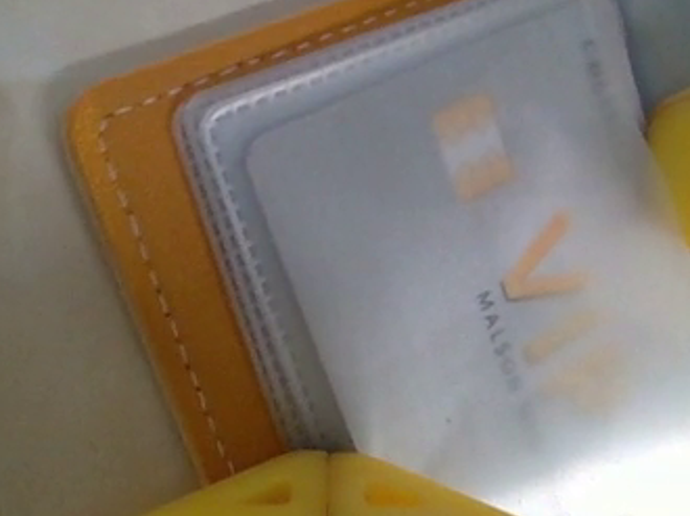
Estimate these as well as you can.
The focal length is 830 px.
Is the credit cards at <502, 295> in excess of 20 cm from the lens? no
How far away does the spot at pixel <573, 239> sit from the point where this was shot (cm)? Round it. Around 10 cm.
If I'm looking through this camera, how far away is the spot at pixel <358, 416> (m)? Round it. Approximately 0.09 m.
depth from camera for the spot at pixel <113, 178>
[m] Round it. Approximately 0.08 m.
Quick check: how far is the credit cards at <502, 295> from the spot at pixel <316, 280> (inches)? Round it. Around 1 in, point to point.
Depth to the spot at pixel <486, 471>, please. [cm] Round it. Around 10 cm.
